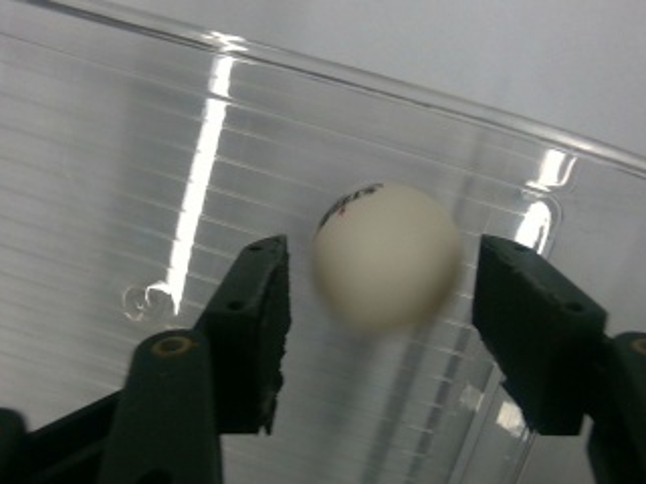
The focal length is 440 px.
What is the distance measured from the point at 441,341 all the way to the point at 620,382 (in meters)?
0.09

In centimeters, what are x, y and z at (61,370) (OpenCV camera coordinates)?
(-10.0, 4.9, 17.1)

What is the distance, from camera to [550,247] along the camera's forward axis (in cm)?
14.1

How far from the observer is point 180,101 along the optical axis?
146 millimetres

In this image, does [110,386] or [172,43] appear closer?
[172,43]

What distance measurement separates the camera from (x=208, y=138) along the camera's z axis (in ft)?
0.48

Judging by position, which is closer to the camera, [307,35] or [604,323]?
[604,323]

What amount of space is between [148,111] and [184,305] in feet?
0.22

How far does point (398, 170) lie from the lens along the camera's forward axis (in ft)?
0.47

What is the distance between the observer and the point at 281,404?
0.16 m

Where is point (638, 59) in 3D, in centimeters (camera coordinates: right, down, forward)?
(9.7, -5.6, 12.8)

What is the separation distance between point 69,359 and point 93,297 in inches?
1.11

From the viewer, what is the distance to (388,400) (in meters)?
0.16

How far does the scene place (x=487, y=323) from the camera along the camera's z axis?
89 mm

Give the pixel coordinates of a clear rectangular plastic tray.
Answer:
(622, 172)

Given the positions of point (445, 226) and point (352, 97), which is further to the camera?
point (352, 97)

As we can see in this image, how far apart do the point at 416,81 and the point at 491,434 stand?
0.13 m

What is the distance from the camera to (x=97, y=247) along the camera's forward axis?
159 millimetres
